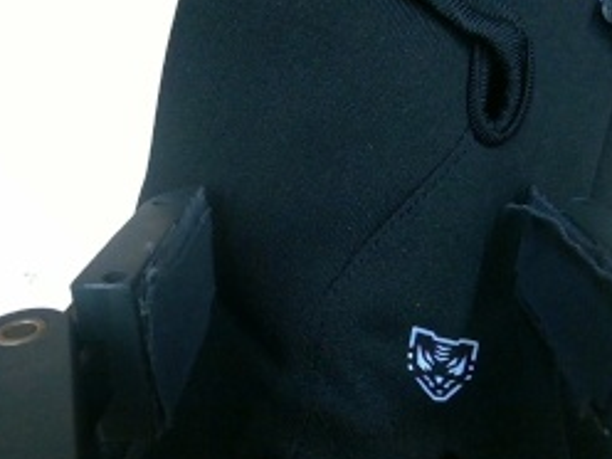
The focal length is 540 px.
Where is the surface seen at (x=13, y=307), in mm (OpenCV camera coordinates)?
(-60, 16, 112)

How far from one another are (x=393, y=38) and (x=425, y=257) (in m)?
0.04

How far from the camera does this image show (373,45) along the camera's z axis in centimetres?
8.6

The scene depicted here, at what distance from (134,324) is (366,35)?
0.06 m

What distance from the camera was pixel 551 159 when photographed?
0.09 m

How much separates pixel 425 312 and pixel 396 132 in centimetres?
3.0

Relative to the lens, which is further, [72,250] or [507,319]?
[72,250]

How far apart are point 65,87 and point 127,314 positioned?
0.07 meters

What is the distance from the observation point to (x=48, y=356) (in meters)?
0.06

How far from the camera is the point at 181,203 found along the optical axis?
0.292ft

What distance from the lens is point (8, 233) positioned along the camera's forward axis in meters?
0.12

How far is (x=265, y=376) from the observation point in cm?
9.3

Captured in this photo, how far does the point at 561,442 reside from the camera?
88 mm

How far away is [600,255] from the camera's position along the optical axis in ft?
0.23

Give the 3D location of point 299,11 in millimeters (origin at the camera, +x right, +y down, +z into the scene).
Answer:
(-1, -36, 88)

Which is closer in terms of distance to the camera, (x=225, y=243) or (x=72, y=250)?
(x=225, y=243)

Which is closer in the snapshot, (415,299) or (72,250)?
(415,299)

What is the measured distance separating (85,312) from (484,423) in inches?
2.70

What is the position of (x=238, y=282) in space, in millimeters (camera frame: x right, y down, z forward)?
(-12, 9, 94)

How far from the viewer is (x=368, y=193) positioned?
8.8 centimetres

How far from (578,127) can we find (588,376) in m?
0.04
